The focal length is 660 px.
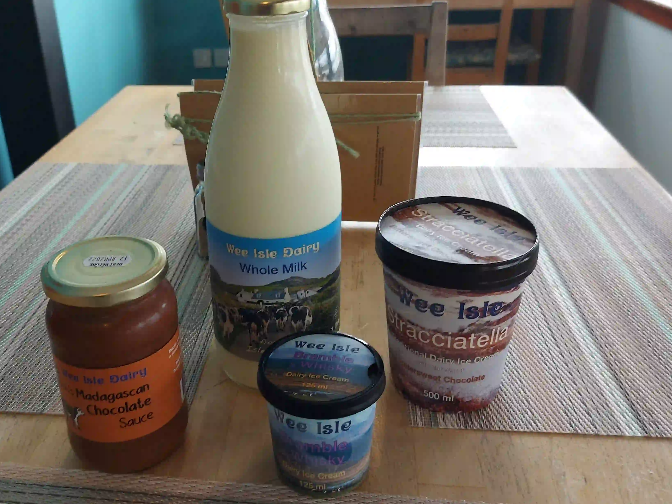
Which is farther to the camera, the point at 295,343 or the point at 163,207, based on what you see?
the point at 163,207

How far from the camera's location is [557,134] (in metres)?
1.02

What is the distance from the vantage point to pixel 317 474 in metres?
0.40

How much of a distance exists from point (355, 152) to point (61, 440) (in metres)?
0.37

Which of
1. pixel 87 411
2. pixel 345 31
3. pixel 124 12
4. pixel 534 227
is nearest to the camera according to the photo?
pixel 87 411

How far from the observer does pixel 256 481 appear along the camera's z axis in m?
0.42

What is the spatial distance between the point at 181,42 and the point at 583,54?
1.70 m

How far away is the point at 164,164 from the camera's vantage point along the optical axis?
0.92 metres

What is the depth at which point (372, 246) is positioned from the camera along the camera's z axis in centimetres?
72

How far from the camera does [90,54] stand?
7.29ft

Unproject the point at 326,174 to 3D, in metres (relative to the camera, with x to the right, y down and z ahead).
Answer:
(-0.01, -0.05, 0.45)

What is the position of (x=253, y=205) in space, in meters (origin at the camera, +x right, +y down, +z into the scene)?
(-0.05, -0.03, 0.43)

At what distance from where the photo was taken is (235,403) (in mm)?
489

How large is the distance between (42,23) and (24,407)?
129 centimetres

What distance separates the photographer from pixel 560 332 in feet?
1.88

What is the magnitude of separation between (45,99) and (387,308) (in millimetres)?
1377

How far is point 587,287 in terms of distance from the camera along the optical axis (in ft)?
2.10

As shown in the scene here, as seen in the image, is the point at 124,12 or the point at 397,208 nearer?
the point at 397,208

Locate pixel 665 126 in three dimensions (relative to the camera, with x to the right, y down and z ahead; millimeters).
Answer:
(927, -359, 1912)

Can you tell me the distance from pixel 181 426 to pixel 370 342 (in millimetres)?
183

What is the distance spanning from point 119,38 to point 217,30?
524 mm

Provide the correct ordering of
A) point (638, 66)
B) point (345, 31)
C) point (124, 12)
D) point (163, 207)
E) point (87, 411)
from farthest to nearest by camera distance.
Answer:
point (124, 12) → point (638, 66) → point (345, 31) → point (163, 207) → point (87, 411)

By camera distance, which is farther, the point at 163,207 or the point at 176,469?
the point at 163,207
